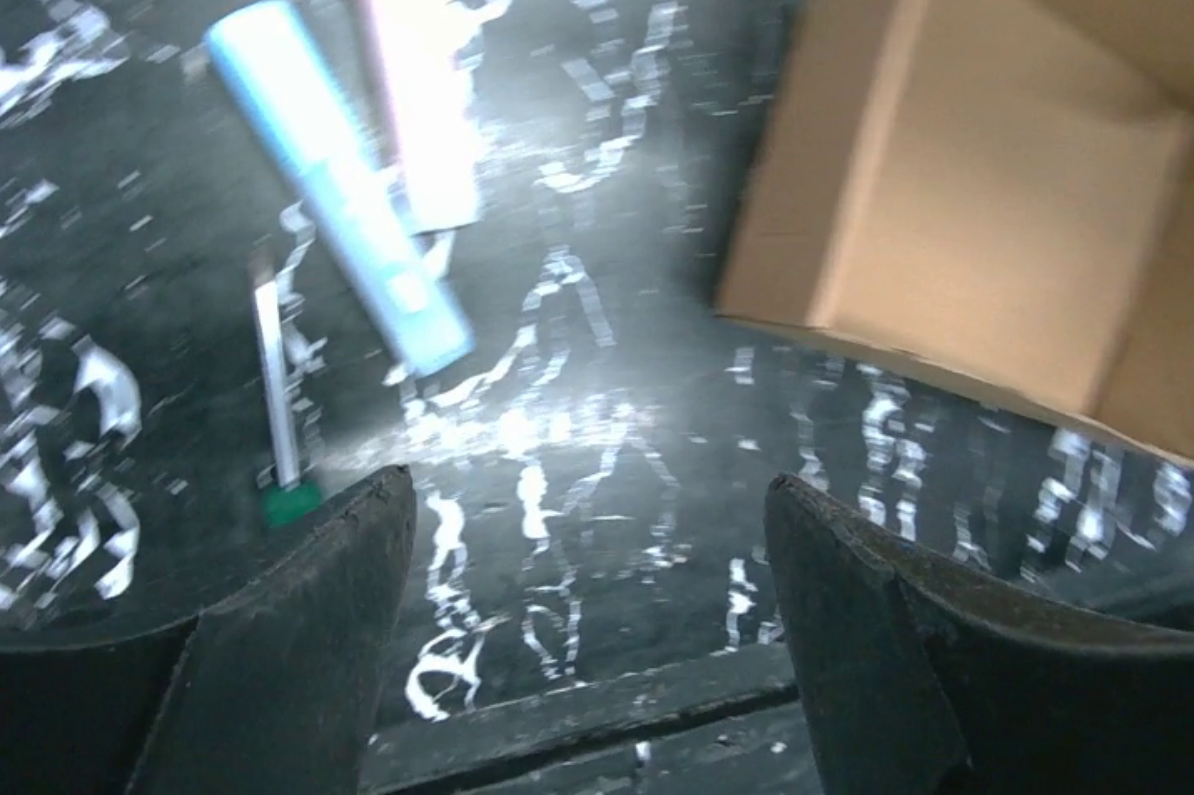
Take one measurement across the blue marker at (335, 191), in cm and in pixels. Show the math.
Physical size ≈ 2.3 cm
Opposite edges: (307, 207), (374, 169)
Size in the image = √((374 − 307)² + (207 − 169)²) = 77 px
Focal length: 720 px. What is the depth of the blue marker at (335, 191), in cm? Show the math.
Depth = focal length × physical size ÷ size in the image = 720 × 2.3 ÷ 77 = 21.5 cm
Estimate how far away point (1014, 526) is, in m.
0.390
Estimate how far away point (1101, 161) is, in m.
0.362
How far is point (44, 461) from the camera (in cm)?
21.2
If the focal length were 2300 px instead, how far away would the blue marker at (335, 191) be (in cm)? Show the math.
Depth = focal length × physical size ÷ size in the image = 2300 × 2.3 ÷ 77 = 68.7 cm
